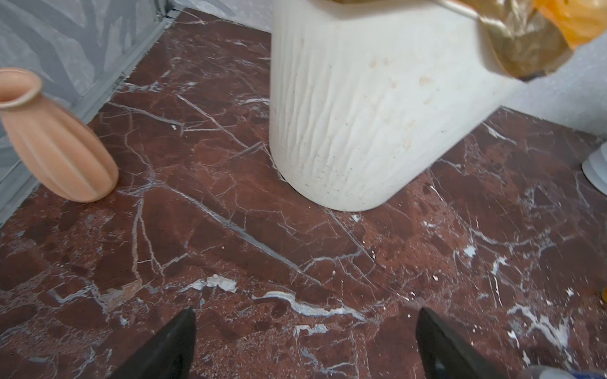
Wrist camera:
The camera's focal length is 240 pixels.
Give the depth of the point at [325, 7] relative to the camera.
Approximately 5.9 inches.
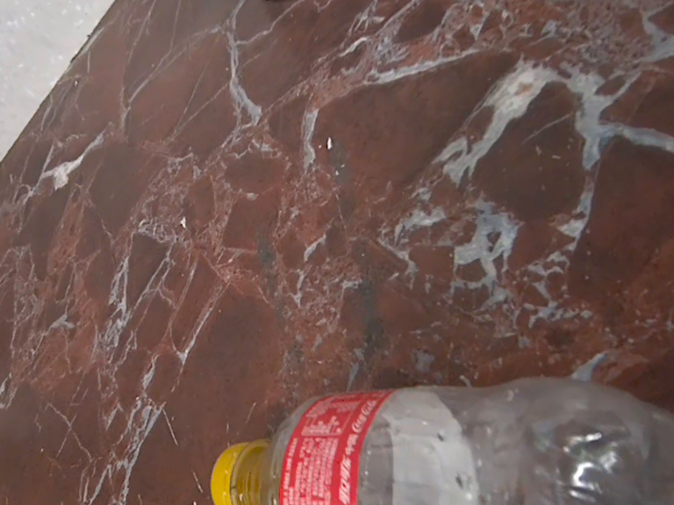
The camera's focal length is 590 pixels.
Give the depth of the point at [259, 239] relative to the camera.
Approximately 11.6 inches.
